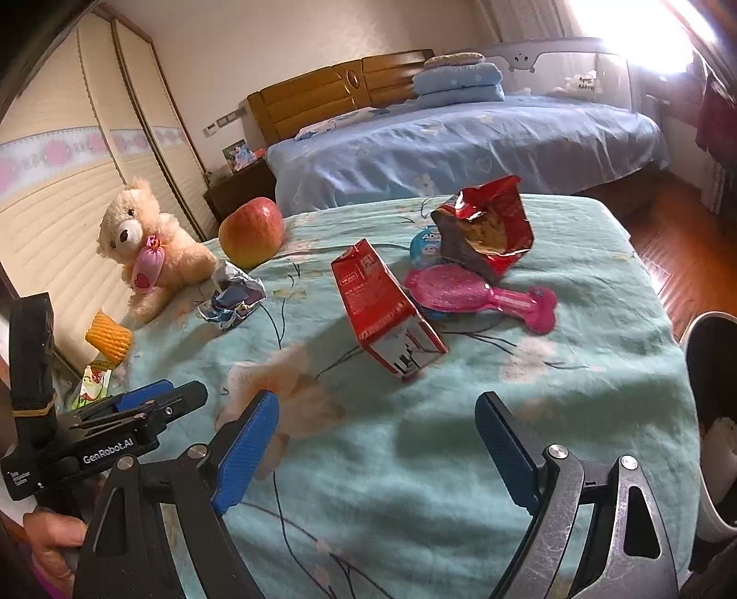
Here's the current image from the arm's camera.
[request] Is this statement true or false: the teddy bear is not to the right of the pink hairbrush?
[reply] true
[request] Suppose you skip the teddy bear except when it is nearer the camera than the pink hairbrush. Do you skip the teddy bear?
[reply] yes
[request] Suppose someone mistakenly exchanged the positions of the pink hairbrush and the teddy bear. Would the pink hairbrush end up on the left or right of the teddy bear from this camera's view?
[reply] left
[request] Does a leftward nudge carry the torn red snack bag at (x=484, y=229) away from the centre or toward the centre of the image?
[reply] toward the centre
[request] Dragging both straight at the camera, does the pink hairbrush reach it before the teddy bear?
[reply] yes
